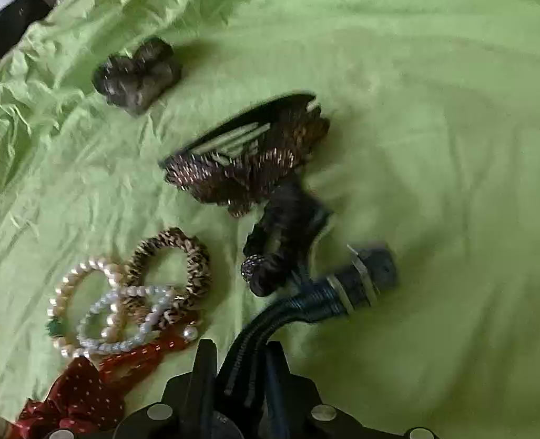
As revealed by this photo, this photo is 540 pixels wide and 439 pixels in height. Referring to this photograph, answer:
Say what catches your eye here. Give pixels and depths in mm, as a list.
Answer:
- wristwatch (236, 435): 100 mm

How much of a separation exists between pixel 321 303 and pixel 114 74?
0.30m

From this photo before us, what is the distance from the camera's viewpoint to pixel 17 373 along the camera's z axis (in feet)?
0.56

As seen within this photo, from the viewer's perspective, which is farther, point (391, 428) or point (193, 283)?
point (193, 283)

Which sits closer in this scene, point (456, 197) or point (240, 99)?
point (456, 197)

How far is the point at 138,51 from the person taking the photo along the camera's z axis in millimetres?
287

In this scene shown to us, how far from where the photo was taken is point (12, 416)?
0.495 feet

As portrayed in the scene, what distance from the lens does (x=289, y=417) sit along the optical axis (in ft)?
0.23

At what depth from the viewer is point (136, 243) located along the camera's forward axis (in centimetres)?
19.4

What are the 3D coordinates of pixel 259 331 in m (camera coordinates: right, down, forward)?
(-0.003, 0.039, 0.108)

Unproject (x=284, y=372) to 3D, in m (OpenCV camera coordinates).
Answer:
(0.005, 0.048, 0.093)

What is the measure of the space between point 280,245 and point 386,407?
0.231ft

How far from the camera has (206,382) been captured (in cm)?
8.6

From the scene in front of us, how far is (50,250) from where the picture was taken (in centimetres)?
23.5

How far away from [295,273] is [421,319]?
52 mm

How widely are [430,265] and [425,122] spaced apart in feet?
0.27

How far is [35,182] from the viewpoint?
0.33 metres

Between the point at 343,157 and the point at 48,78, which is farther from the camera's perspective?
the point at 48,78
